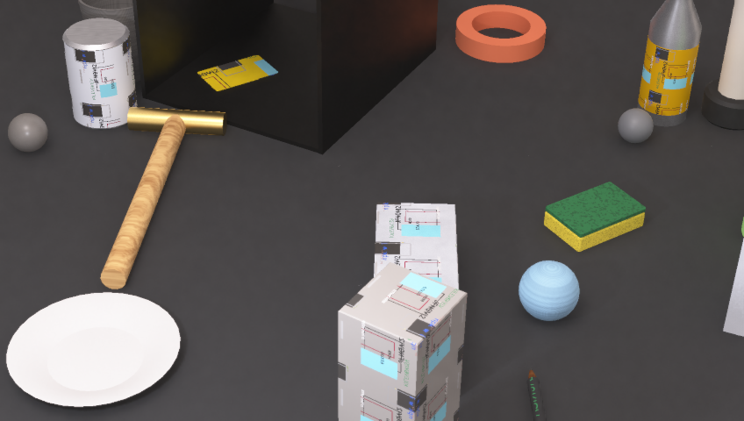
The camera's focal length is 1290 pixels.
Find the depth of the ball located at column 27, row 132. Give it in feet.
4.7 feet
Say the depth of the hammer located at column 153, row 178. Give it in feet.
4.5 feet
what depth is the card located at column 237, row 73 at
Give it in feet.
5.2 feet
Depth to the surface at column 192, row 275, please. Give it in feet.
4.2 feet
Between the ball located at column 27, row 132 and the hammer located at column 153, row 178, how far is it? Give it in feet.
0.5 feet
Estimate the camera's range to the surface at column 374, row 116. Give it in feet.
5.0 feet
